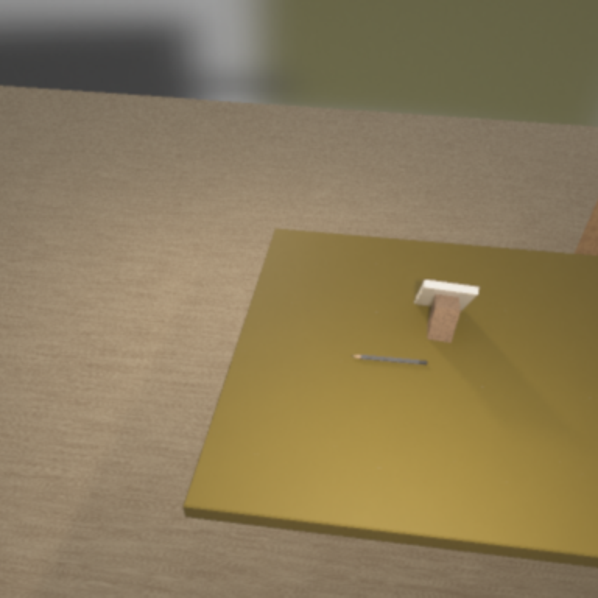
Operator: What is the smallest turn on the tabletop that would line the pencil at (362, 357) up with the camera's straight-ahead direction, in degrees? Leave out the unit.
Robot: 85
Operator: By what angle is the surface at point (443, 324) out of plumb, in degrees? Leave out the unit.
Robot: 0
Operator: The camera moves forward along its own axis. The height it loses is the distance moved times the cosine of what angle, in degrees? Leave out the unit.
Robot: 52
